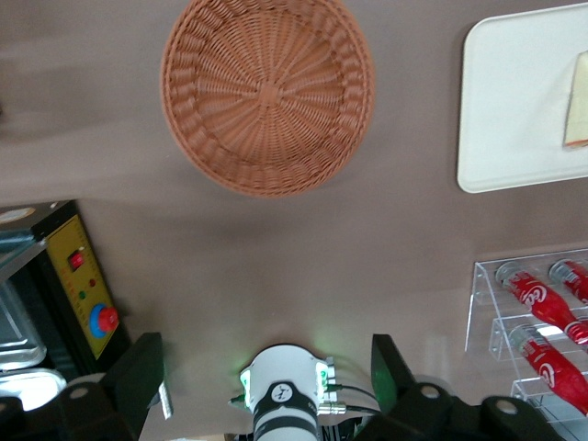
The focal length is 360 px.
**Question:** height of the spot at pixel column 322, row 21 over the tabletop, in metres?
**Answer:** 0.03 meters.

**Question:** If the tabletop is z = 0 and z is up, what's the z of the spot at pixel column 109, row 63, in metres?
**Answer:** 0.00 meters.

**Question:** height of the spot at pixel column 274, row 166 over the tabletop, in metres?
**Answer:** 0.02 meters.

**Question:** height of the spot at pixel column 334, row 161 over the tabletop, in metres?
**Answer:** 0.05 meters.

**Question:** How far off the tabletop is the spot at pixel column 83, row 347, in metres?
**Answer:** 0.12 meters.

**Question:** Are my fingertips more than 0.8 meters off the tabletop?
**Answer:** No.

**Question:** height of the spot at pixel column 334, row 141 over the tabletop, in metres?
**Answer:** 0.03 meters.

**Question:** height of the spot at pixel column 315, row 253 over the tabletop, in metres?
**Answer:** 0.00 meters.

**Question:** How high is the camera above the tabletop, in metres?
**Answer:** 0.58 meters.

